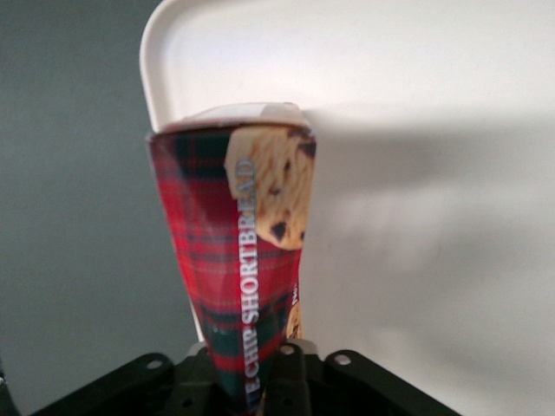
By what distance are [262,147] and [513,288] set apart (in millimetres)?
190

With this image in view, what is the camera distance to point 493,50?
0.540ft

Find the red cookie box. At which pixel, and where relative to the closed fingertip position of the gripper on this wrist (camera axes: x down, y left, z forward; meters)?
(243, 251), offset (-0.043, -0.003, -0.080)

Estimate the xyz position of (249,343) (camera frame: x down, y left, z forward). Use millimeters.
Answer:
(35, 8, 91)

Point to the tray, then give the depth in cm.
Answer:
(417, 78), 17.6 cm

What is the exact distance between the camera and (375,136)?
19.0 cm

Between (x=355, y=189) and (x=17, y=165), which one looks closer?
(x=355, y=189)

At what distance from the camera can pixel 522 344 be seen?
20.0 cm

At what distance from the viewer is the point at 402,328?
8.54 inches

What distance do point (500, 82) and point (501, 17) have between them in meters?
0.029

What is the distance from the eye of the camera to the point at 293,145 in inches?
3.19

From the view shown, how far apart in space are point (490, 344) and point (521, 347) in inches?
0.65

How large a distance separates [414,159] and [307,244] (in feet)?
0.269

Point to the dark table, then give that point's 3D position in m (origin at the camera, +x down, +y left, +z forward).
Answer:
(69, 217), at (0.003, 0.160, 0.254)

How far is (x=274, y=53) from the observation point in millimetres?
190

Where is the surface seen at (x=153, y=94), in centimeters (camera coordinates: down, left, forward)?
(-7.3, 7.9, 20.9)

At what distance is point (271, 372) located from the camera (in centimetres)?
10.0

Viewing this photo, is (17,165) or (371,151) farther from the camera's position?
(17,165)

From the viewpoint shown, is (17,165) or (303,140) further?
(17,165)

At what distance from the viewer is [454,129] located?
0.178 meters
